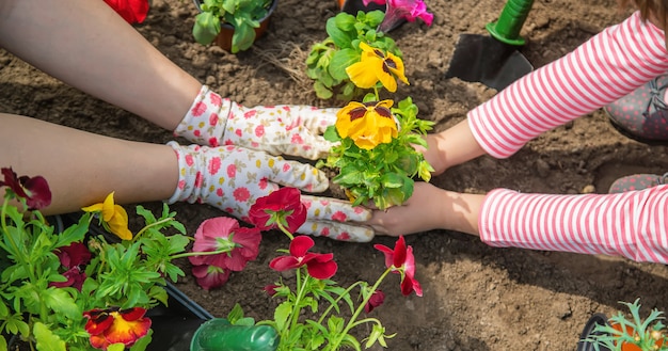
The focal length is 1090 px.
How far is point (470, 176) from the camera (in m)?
1.239
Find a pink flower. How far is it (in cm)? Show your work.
Position in the image: (226, 241)
Edge pixels: (194, 242), (258, 245)
Size in pixels = √((258 − 194)² + (245 − 242)²) = 64 px
True size ≈ 6.0 cm
Distance = focal length × true size ÷ size in pixels = 1090 × 6.0 ÷ 64 = 102.2 cm
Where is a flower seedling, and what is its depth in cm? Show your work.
Position in the image: (377, 137)
Edge pixels: (377, 49), (381, 209)
Size in pixels = √((381 − 377)² + (209 − 49)²) = 160 px
True size ≈ 15.9 cm
Distance = focal length × true size ÷ size in pixels = 1090 × 15.9 ÷ 160 = 108.3 cm
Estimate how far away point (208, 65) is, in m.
1.245
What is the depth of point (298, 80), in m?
1.249
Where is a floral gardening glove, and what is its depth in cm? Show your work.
Position in the image: (257, 180)
Edge pixels: (168, 144), (372, 229)
Size in pixels = √((372 − 168)² + (229 − 144)²) = 221 px
True size ≈ 22.9 cm
Distance = focal length × true size ÷ size in pixels = 1090 × 22.9 ÷ 221 = 112.9 cm
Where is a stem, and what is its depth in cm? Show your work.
Position in the image: (201, 253)
Edge pixels: (170, 256), (234, 248)
Size in pixels = √((234 − 170)² + (256 − 248)²) = 64 px
True size ≈ 5.7 cm
Distance = focal length × true size ÷ size in pixels = 1090 × 5.7 ÷ 64 = 97.1 cm
